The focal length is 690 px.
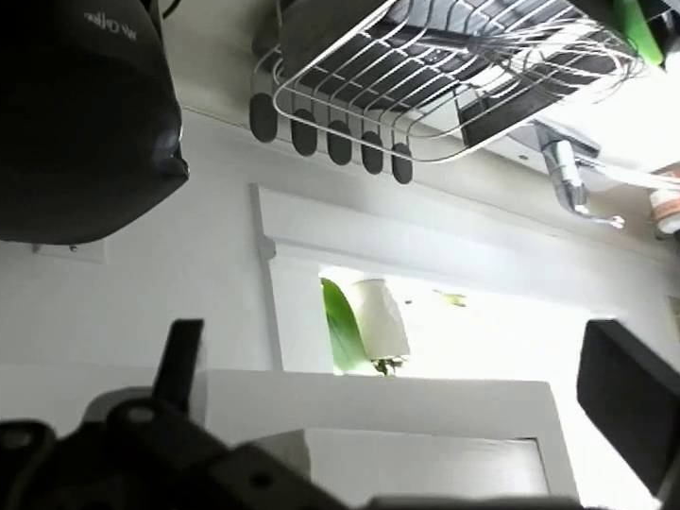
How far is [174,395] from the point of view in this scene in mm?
121

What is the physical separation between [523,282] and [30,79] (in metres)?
0.970

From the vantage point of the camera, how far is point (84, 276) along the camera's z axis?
60.4 cm

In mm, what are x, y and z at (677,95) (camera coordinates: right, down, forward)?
(497, -237, 1096)

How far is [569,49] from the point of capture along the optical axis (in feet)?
2.803

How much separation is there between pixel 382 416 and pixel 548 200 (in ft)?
3.505

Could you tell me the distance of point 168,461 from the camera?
0.315 ft

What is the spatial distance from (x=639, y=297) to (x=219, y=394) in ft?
4.619

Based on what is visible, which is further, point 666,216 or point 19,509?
point 666,216

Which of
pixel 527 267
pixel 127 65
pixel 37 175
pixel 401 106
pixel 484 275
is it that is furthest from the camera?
pixel 527 267

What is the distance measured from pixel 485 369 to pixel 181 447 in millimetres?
976

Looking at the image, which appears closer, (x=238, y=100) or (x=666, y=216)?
(x=238, y=100)

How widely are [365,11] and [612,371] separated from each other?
0.567 meters

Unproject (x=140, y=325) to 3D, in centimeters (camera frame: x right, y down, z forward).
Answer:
(-18.8, 6.6, 63.2)

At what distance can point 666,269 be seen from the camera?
1678mm

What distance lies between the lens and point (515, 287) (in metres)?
1.162

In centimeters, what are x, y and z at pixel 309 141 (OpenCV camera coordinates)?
(-3.8, -13.7, 83.3)

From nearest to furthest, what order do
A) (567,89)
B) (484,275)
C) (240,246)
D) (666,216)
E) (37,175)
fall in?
(37,175) < (240,246) < (567,89) < (484,275) < (666,216)

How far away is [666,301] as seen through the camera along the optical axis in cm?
162.1

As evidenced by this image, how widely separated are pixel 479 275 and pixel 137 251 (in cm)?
59.8

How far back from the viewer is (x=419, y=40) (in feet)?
2.628

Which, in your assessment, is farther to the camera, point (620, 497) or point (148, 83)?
point (620, 497)

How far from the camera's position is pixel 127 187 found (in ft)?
1.465
